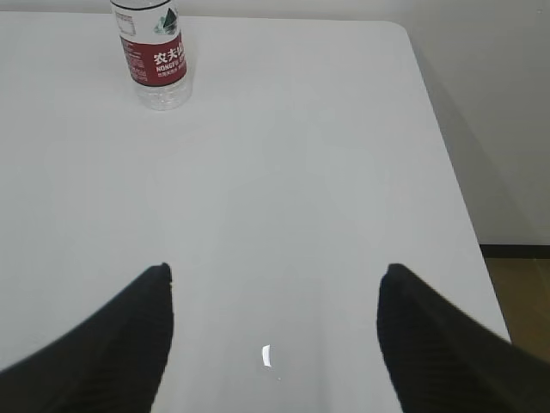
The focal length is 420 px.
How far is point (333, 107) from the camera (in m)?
0.504
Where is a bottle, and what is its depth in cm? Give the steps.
Pixel: (148, 23)
Edge pixels: (126, 57), (182, 46)
Apparent size = sqrt((182 - 126)**2 + (57 - 46)**2) = 57 px
Real size ~ 5.8 cm
Depth = focal length * real size / apparent size = 420 * 5.8 / 57 = 42.7 cm
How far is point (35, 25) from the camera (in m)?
0.581
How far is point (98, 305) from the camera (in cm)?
34.3
